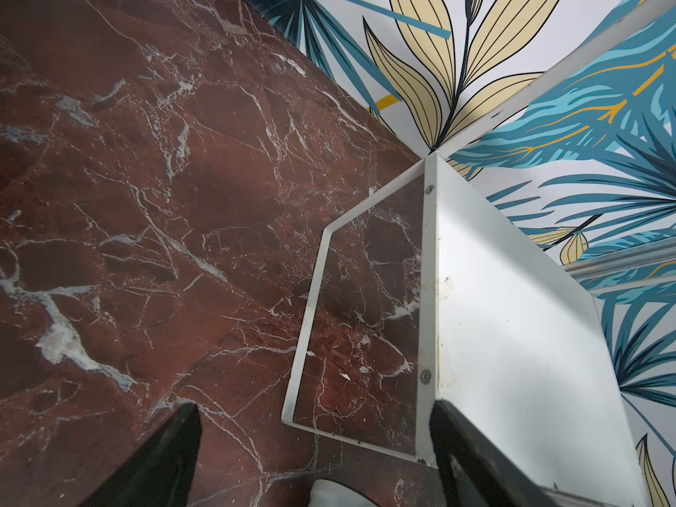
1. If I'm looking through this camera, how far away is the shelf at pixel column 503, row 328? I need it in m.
0.218 metres
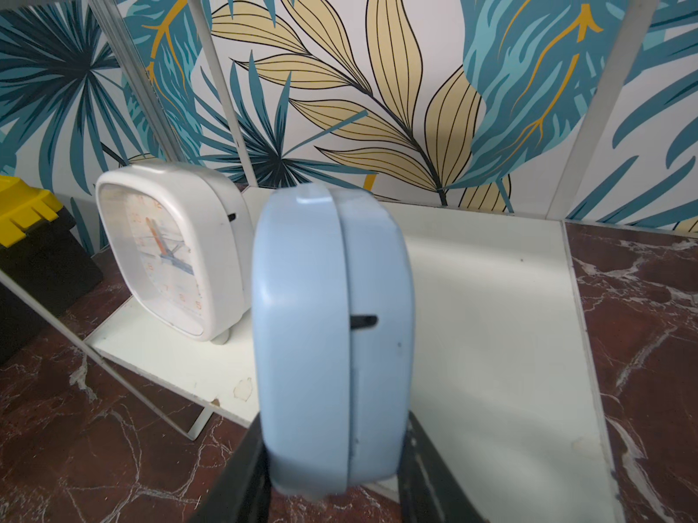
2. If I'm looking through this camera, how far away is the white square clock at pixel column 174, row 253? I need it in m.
0.159 metres
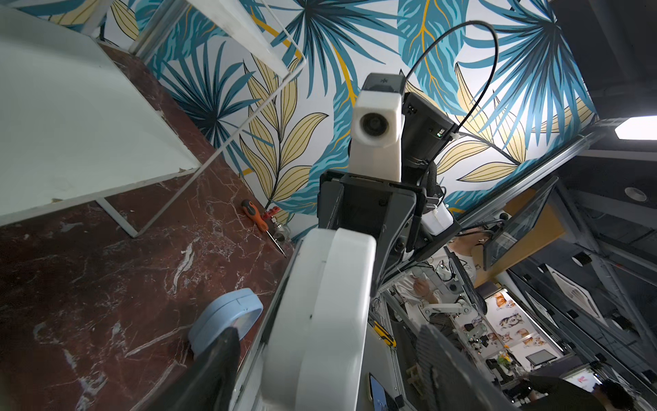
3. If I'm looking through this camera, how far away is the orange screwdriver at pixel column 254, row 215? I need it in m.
0.646 metres
